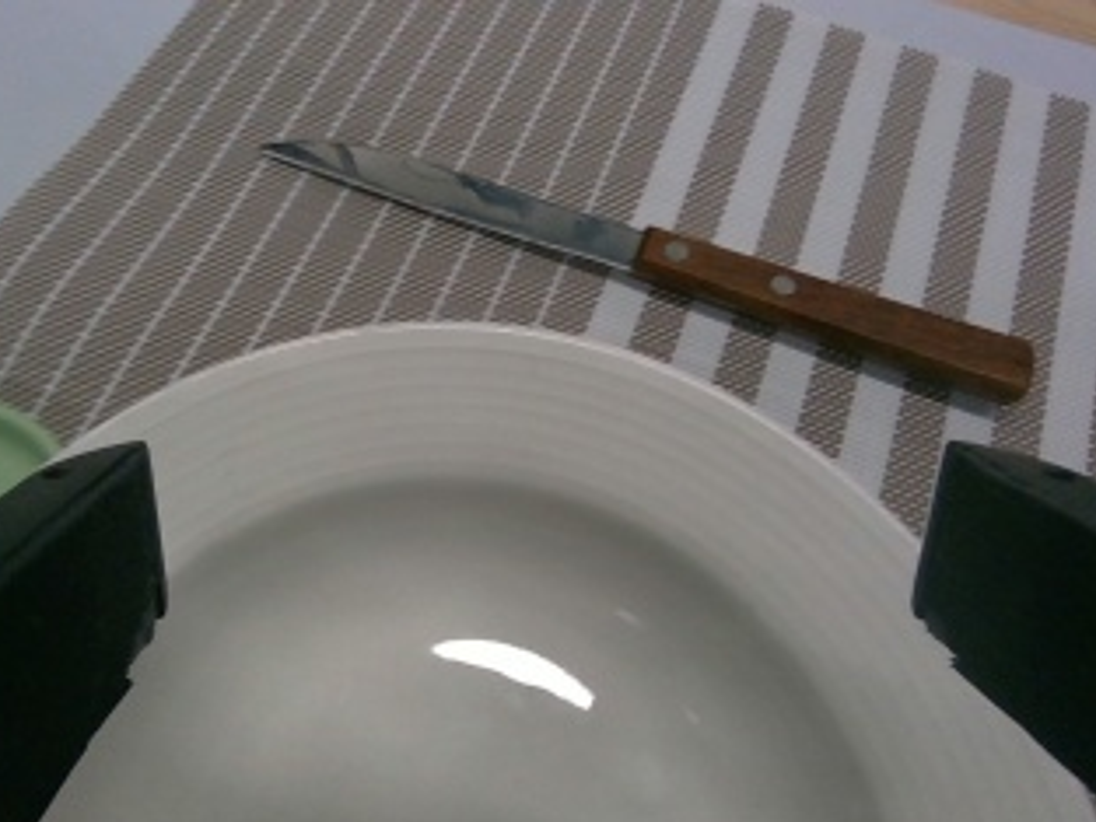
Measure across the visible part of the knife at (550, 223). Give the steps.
True span: about 20.1 cm
Edge pixels: (285, 140), (1029, 375)
Span in pixels = sqrt((1029 - 285)^2 + (375 - 140)^2) = 780 px
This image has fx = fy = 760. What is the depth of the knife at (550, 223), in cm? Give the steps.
Depth = focal length * true span / span in pixels = 760 * 20.1 / 780 = 19.6 cm
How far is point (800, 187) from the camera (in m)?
0.212
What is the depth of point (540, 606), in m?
0.156
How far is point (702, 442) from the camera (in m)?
0.149
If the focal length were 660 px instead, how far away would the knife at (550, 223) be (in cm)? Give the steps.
Depth = focal length * true span / span in pixels = 660 * 20.1 / 780 = 17.0 cm
